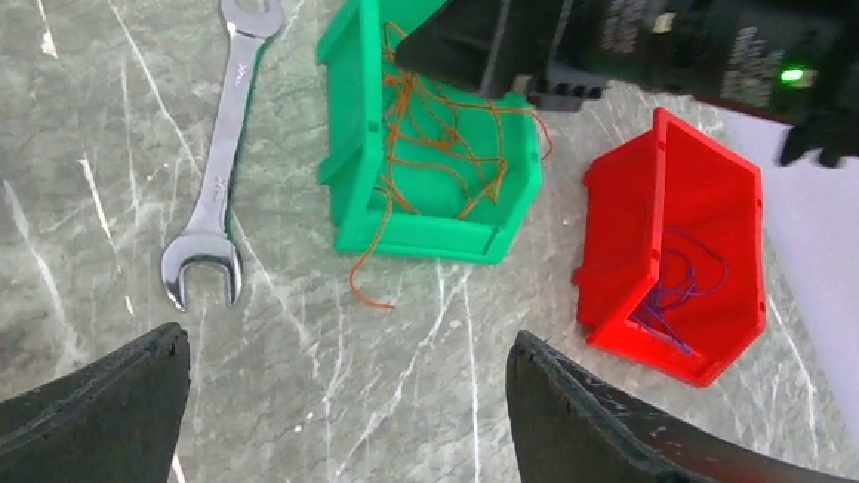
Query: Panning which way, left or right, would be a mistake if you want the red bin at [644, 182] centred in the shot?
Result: Left.
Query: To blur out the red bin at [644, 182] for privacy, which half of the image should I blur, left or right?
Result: Right.
